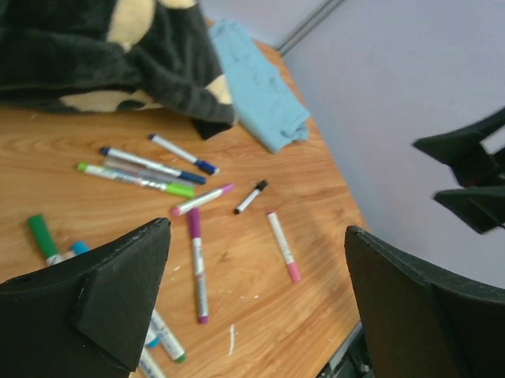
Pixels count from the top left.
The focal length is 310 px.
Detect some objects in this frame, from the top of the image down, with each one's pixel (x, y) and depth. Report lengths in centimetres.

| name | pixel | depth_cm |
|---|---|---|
| dark gray fleece blanket | [60, 56] | 23.0 |
| light blue cloth | [263, 103] | 62.6 |
| blue marker | [106, 151] | 34.7 |
| blue marker | [203, 165] | 44.6 |
| green marker | [117, 175] | 34.2 |
| black marker | [263, 183] | 53.1 |
| pink marker | [180, 209] | 38.1 |
| purple marker | [193, 215] | 39.5 |
| green marker | [36, 224] | 26.6 |
| pink marker | [293, 270] | 49.0 |
| green marker | [166, 338] | 30.0 |

